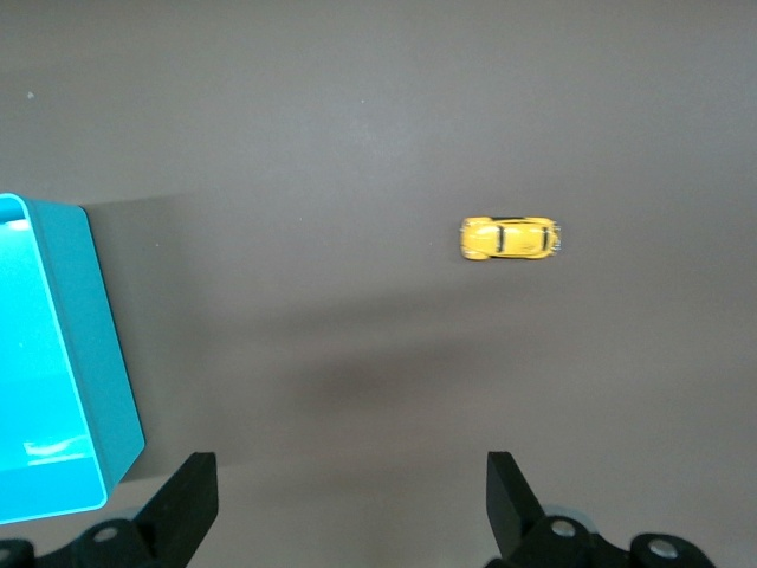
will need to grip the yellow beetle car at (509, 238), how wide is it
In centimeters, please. Close to 4 cm.
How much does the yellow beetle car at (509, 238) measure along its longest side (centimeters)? close to 11 cm
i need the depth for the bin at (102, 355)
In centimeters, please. Looks like 50 cm.
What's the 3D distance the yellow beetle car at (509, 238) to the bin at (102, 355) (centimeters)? I'd say 46 cm.
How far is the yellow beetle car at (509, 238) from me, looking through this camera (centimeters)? That's 49 cm.
